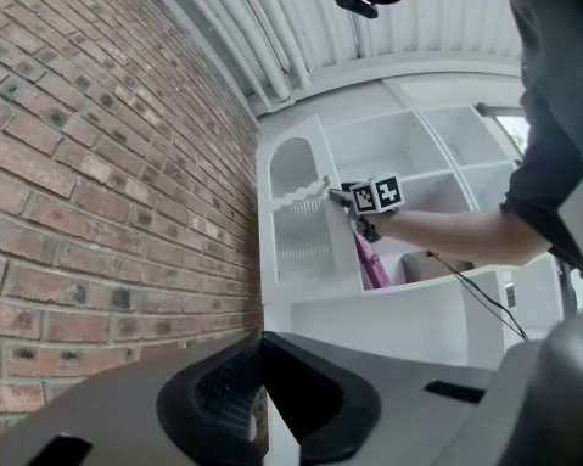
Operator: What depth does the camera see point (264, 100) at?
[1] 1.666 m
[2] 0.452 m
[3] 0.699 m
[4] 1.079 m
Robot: [4]
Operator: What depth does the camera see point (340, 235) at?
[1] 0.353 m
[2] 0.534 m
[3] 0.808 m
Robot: [2]
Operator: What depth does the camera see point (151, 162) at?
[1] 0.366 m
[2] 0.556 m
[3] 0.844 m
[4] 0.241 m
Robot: [1]
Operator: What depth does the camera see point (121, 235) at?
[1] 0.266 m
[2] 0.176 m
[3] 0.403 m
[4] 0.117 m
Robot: [1]
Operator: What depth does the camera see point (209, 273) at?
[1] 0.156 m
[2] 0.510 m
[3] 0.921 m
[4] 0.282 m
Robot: [2]
